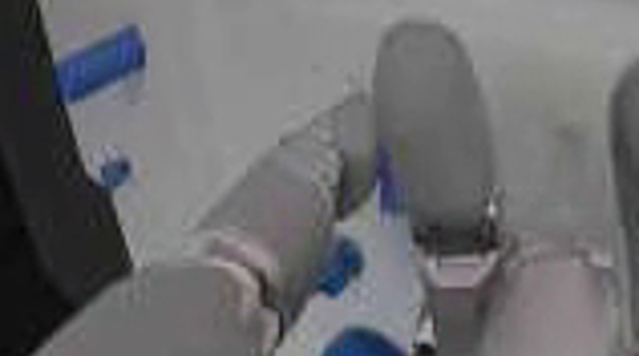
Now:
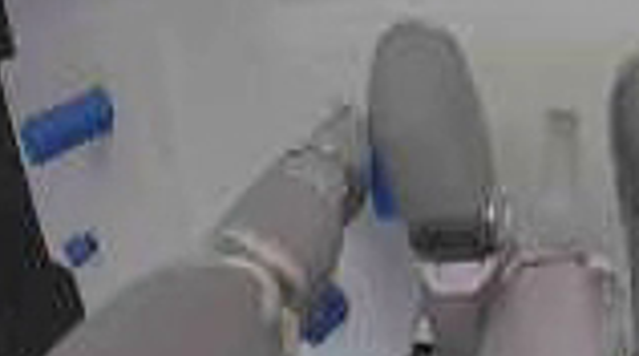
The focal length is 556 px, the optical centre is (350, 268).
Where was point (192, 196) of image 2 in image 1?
[220, 138]
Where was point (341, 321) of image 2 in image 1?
[354, 276]
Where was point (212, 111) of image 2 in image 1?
[241, 62]
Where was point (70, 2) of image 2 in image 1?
out of view
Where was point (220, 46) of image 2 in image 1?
[249, 2]
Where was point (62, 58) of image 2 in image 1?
out of view
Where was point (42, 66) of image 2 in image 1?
out of view
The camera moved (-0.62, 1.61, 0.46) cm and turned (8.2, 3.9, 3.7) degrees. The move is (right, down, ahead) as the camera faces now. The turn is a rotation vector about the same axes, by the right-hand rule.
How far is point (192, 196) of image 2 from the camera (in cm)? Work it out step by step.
Match in image 1: (220, 138)
Lens distortion: too large to triangulate
Estimated depth ≈ 21.6 cm
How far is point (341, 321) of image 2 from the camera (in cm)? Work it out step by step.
Match in image 1: (354, 276)
Lens distortion: too large to triangulate
Estimated depth ≈ 19.4 cm
